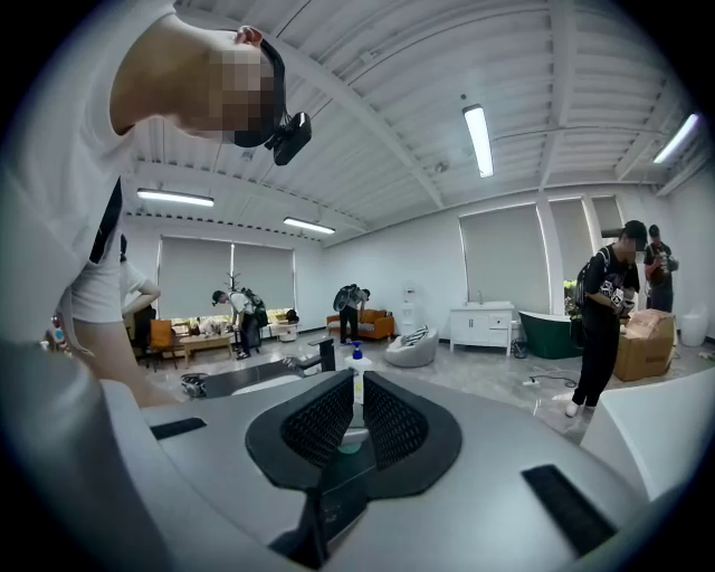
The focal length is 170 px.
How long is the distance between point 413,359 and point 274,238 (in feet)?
13.88

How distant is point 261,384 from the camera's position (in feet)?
1.89

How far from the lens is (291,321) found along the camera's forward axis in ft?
14.05

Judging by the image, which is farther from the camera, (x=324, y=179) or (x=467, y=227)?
(x=467, y=227)

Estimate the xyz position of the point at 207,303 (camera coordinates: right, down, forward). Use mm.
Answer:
(-3410, 353, 2986)

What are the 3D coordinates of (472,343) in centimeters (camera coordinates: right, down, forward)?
(174.6, 87.9, 229.2)

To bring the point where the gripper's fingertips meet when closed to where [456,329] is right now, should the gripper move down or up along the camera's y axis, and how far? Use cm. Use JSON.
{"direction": "down", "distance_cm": 61.6}

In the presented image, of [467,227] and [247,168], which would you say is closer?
[247,168]

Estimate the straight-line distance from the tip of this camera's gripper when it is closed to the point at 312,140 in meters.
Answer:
2.26

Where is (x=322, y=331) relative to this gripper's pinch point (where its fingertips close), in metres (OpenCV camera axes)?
(-1.090, 1.209, 4.594)

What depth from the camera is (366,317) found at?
12.443 feet

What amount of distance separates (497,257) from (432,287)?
135.5cm

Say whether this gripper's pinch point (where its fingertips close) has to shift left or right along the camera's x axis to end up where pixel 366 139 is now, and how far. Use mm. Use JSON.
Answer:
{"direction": "right", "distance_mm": 81}

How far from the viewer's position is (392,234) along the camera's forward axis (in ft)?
12.49

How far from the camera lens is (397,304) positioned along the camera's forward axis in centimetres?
373.0

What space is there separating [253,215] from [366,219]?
2.54 metres

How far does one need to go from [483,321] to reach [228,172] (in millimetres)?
4238

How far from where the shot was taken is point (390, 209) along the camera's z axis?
11.022 ft

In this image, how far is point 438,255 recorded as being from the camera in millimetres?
3185

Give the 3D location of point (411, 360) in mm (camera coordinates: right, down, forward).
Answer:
(710, 1012, 2181)

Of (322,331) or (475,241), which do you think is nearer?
(475,241)

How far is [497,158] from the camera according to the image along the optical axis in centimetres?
160.4

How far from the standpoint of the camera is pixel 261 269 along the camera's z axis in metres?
3.93

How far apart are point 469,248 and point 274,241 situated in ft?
14.91

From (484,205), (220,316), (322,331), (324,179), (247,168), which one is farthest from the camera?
(322,331)

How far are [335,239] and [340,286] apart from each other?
54.18 inches

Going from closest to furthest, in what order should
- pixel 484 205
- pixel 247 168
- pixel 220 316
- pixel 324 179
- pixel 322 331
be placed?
1. pixel 247 168
2. pixel 324 179
3. pixel 484 205
4. pixel 220 316
5. pixel 322 331
